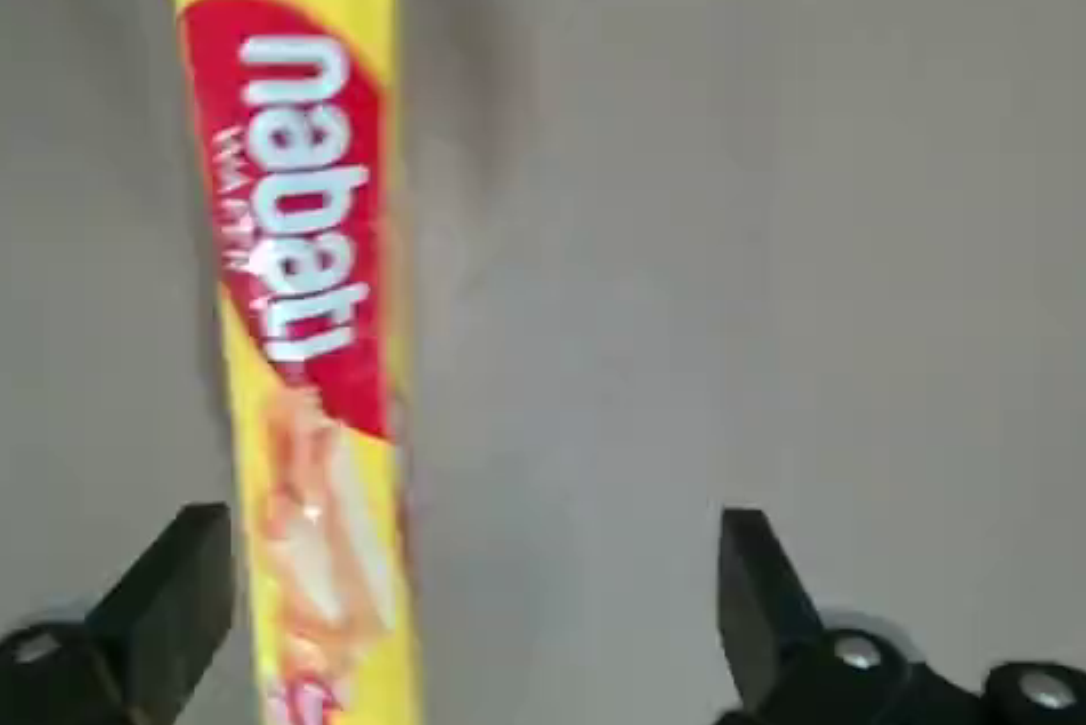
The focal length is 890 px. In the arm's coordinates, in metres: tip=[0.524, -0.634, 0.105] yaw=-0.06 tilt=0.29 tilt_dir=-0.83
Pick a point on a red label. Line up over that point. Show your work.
Red label: at (300, 216)
Going straight down, the gripper lands at: (426, 296)
Gap right in the picture ≈ -0.027 m
Gap up in the picture ≈ 0.051 m
Picture right, in the arm's axes = (cos(yaw), sin(yaw)) = (cos(-0.06), sin(-0.06)) = (0.998, -0.060)
Picture up, in the arm's axes = (-sin(yaw), cos(yaw)) = (0.060, 0.998)
Move = gap right × picture right + gap up × picture up = -0.027 × (0.998, -0.060) + 0.051 × (0.060, 0.998) = (-0.024, 0.053) m
Goal = tip + move = (0.524, -0.634) + (-0.024, 0.053) = (0.500, -0.581) m
Distance to move = √((-0.024)² + 0.053²) = 0.058 m
Lined up before moving (within 0.02 m)? 0.058 ≥ 0.02, so no
